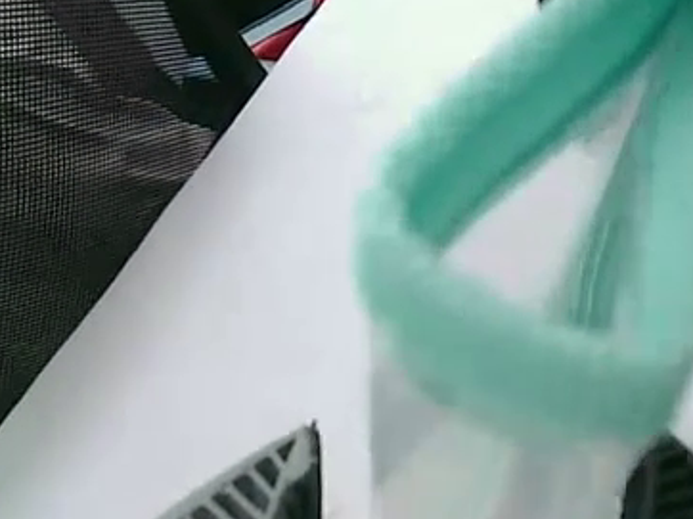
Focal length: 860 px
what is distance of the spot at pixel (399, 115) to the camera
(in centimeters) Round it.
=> about 42 centimeters
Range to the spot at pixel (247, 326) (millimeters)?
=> about 416 millimeters
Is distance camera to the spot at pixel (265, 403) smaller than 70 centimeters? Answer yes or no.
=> yes
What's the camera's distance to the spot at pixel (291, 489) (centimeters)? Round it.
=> about 11 centimeters
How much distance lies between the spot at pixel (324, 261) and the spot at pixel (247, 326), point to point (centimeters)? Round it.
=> about 5 centimeters
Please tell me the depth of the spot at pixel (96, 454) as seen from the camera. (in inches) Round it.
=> about 18 inches
